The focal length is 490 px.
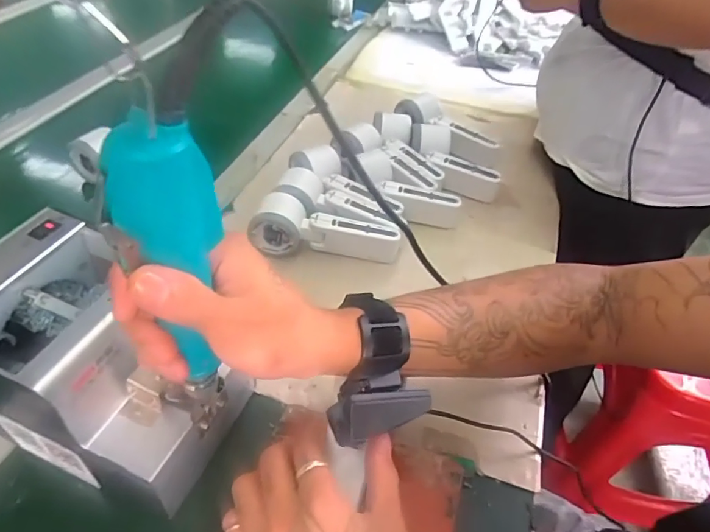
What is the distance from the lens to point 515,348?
1.174ft

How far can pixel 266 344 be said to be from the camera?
0.876 ft

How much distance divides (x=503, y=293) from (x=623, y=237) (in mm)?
422

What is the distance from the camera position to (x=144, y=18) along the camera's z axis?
5.432 ft

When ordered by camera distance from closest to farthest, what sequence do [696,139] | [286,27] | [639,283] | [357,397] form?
[357,397] → [639,283] → [696,139] → [286,27]

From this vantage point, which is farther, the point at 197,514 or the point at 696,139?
the point at 696,139

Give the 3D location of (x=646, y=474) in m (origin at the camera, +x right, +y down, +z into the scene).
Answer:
(0.689, 0.493, 1.157)

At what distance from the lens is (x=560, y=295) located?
362 mm

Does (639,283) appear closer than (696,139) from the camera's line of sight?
Yes

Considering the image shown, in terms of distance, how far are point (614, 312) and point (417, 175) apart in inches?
12.83

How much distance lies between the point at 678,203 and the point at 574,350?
0.358 m

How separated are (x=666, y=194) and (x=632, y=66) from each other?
159 mm

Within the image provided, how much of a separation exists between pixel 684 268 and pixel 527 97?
61.5cm

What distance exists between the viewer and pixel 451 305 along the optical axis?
0.350m

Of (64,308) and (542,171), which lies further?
(542,171)

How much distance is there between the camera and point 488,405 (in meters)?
0.445

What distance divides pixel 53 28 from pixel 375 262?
1.336 m

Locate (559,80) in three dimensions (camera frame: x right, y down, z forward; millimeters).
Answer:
(264, -239, 632)

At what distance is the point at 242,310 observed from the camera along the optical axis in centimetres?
25.7

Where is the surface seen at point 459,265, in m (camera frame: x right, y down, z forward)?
(0.122, -0.001, 0.575)

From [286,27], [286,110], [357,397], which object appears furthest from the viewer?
[286,27]

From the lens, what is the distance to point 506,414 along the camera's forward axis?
441mm

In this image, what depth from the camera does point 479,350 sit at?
352 mm
